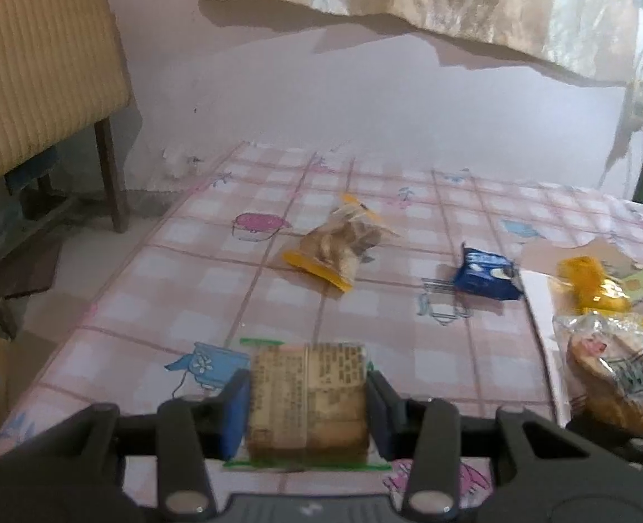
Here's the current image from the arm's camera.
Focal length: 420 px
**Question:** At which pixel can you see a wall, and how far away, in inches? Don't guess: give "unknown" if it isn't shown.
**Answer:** 368,77, 40.5 in

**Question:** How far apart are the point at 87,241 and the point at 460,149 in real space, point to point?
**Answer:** Around 45.6 in.

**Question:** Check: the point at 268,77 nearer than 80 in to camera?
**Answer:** Yes.

